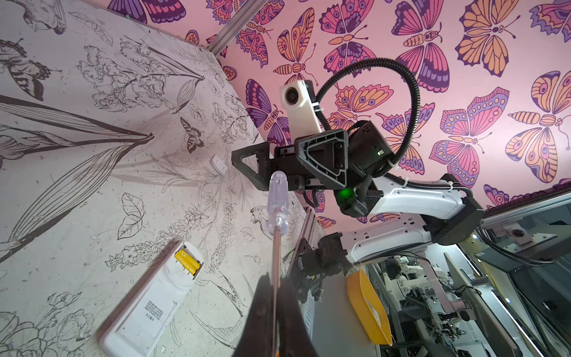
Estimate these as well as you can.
Is the camera closer to the spot at <109, 183> than to the spot at <390, 13>? Write 1 for yes and 0 for no.

1

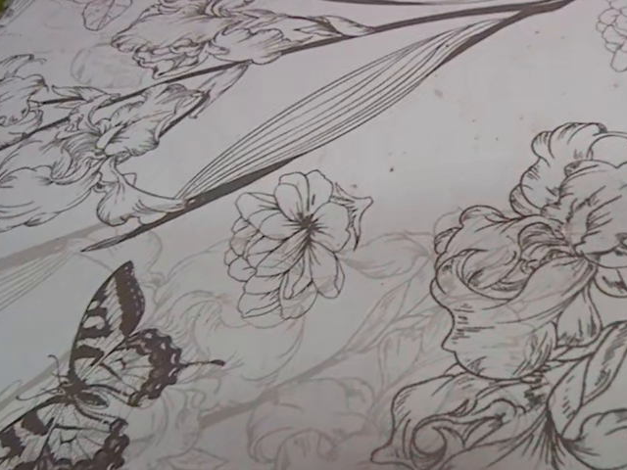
Is the camera closer to the spot at <319, 456> than to the spot at <586, 162>? Write 1 for yes and 0 for no.

1

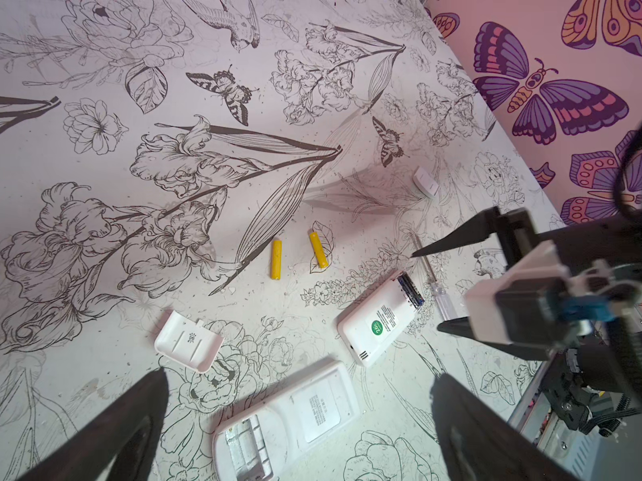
Is the camera closer to the spot at <322, 371> than to the spot at <43, 341>? Write 1 for yes and 0 for no.

0

